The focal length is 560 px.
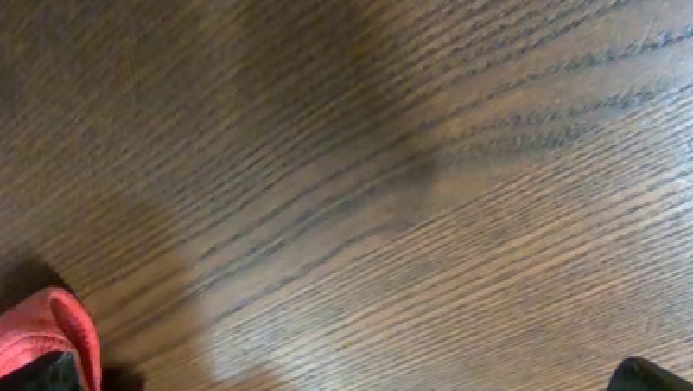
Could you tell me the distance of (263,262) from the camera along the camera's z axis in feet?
0.522

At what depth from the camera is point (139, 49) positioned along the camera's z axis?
13.6 cm

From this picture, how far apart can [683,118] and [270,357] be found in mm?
130

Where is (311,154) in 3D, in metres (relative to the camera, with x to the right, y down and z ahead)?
(-0.009, -0.010, 0.141)

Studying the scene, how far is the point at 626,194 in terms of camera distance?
5.17 inches

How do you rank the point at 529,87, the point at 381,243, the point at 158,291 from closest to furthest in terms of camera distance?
the point at 529,87, the point at 381,243, the point at 158,291

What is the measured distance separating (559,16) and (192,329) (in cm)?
13.6

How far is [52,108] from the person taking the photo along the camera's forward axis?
0.149m

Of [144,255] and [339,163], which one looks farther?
[144,255]

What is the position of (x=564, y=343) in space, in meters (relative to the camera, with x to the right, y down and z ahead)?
(0.059, 0.040, 0.154)

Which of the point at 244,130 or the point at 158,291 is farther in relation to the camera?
the point at 158,291

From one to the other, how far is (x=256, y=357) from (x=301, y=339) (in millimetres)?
18

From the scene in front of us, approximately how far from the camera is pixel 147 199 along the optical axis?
15.6 cm

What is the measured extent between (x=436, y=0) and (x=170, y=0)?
0.202 feet

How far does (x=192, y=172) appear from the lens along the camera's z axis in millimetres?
150

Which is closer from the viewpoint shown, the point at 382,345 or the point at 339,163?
the point at 339,163

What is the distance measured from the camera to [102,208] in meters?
0.161

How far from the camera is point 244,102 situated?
138 millimetres

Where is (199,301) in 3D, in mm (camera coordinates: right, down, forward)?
(-44, 32, 171)

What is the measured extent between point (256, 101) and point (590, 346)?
0.361 feet

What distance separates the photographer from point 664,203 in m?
0.131

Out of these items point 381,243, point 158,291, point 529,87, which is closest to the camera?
point 529,87

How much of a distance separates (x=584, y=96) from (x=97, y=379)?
0.165m
